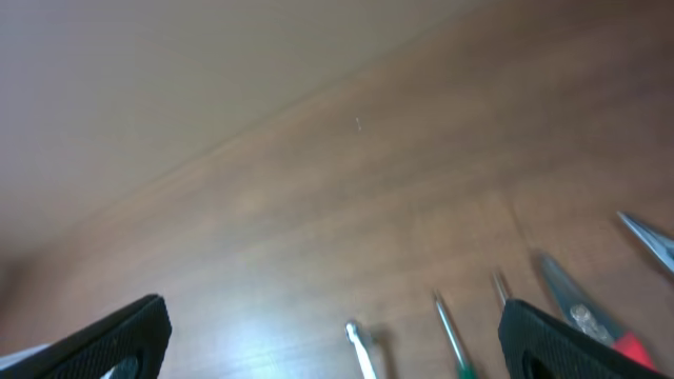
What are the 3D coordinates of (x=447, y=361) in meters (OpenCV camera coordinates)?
(0.096, 0.147, 0.287)

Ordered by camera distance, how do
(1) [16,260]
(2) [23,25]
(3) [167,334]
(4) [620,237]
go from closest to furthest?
1. (3) [167,334]
2. (4) [620,237]
3. (2) [23,25]
4. (1) [16,260]

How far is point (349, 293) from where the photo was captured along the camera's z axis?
14.28 inches

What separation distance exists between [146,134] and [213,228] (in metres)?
0.226

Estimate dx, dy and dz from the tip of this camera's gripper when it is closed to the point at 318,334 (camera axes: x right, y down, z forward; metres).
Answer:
(-0.016, 0.117, 0.260)

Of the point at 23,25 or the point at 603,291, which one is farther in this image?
the point at 23,25

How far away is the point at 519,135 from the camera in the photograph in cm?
36.0

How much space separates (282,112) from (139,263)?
0.355 meters

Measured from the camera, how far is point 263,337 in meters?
0.385

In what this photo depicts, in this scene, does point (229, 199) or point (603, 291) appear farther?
point (229, 199)

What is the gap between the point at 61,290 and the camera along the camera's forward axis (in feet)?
2.157

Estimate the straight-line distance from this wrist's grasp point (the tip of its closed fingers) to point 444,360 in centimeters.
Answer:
24.2

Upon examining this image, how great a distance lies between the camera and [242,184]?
21.50 inches

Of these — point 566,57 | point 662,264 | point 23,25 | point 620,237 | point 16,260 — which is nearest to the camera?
point 662,264

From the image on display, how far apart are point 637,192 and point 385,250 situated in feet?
0.736

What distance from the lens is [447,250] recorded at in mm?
336

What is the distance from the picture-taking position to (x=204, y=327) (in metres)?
0.433

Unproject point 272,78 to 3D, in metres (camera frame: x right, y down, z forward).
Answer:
(-0.098, -0.175, 0.544)

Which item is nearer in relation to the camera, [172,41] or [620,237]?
[620,237]

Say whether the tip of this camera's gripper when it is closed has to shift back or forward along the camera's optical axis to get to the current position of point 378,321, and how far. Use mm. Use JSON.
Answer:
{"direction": "forward", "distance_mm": 237}

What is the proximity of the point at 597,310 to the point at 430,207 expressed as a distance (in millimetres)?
164

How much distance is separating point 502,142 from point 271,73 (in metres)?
0.352

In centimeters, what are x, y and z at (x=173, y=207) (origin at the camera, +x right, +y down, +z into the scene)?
(-28.8, 3.5, 61.0)

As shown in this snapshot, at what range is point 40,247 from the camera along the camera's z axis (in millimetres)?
807

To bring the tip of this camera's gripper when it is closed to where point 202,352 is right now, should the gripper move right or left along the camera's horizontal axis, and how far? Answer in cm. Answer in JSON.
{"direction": "left", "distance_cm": 16.0}

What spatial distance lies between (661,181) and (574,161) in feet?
0.205

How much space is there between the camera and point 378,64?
53.5 centimetres
